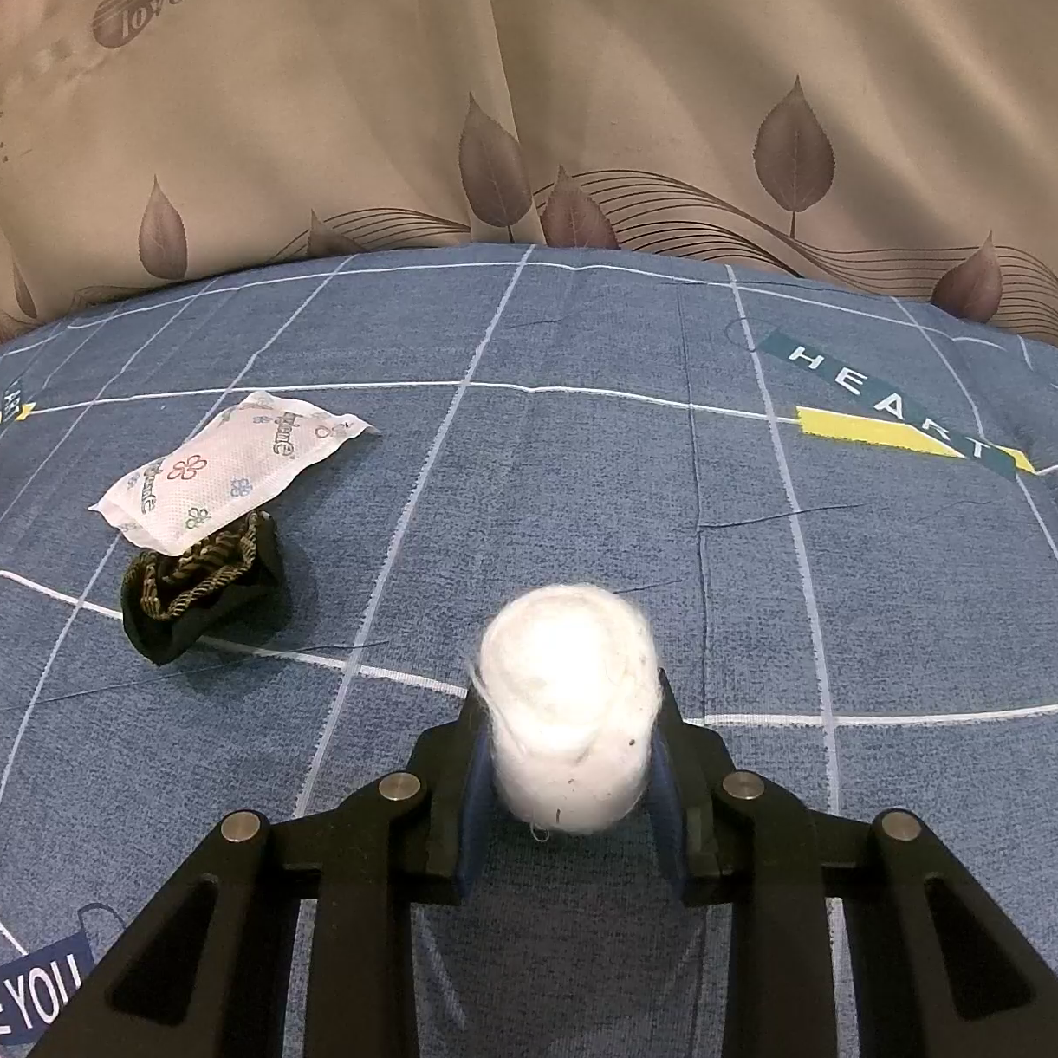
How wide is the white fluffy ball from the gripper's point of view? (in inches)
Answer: Close to 1.3 inches.
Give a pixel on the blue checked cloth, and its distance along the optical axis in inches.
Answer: <918, 587>, 5.5 inches
